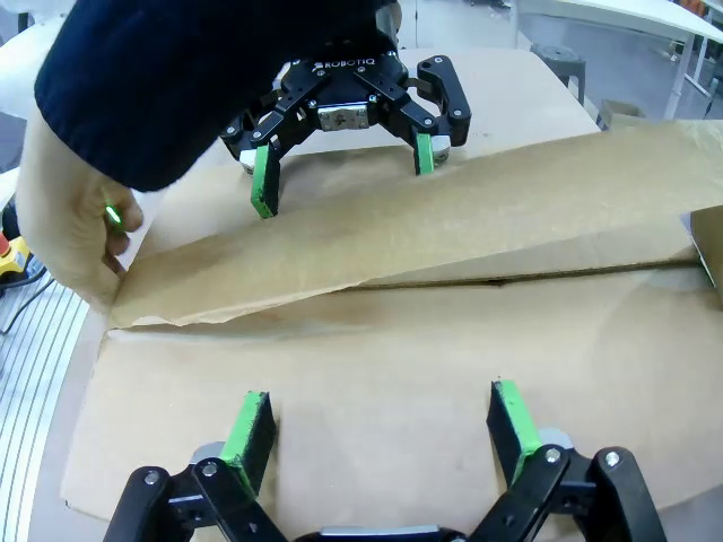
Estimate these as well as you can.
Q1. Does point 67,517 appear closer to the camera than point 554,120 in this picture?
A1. yes

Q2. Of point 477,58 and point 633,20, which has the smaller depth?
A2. point 477,58

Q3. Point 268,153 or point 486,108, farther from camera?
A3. point 486,108

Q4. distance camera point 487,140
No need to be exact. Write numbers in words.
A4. forty-five centimetres

